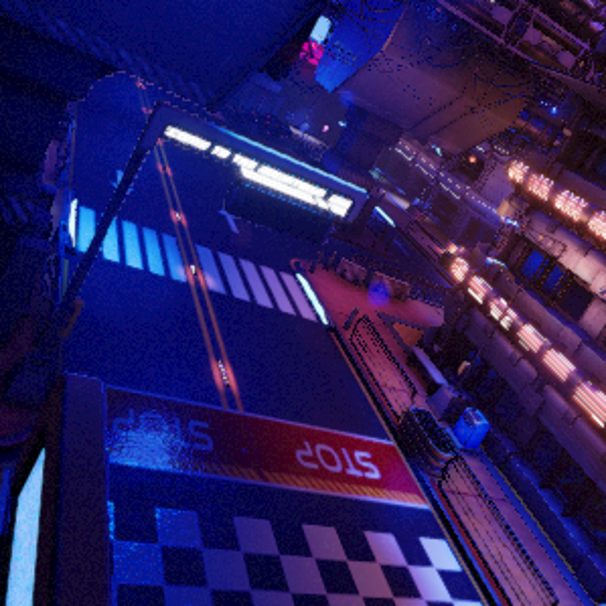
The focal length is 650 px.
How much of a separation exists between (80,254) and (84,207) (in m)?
4.09

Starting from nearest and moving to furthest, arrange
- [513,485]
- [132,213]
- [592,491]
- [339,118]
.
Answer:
[592,491], [513,485], [132,213], [339,118]

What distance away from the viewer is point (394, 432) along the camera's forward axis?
22.3 metres

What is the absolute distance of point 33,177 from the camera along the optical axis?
15.3 m

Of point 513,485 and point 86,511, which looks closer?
point 86,511

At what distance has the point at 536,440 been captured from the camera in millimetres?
22994

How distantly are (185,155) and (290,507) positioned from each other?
88.5ft

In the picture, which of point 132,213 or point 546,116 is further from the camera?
point 546,116

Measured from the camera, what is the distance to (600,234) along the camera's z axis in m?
20.8

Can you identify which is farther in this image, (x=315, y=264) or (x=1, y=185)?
(x=315, y=264)

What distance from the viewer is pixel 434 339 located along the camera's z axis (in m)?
28.3

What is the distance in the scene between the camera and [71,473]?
13.0ft

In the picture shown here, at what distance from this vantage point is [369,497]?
61.9 feet

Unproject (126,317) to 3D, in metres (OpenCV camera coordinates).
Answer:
(-5.26, 0.20, 20.65)

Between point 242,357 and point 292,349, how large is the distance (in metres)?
2.71

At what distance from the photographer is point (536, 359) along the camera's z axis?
22.0 meters

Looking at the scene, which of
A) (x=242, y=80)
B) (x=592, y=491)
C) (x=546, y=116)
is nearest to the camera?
(x=242, y=80)

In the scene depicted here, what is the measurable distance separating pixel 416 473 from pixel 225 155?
12035mm

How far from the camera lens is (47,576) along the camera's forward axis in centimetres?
347

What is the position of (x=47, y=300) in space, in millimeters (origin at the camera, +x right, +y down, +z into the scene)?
(-7008, -280, 19023)

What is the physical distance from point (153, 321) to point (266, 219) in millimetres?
7707

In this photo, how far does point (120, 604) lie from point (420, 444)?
426 inches

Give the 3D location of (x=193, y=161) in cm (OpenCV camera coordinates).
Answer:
(-650, -878, 3875)
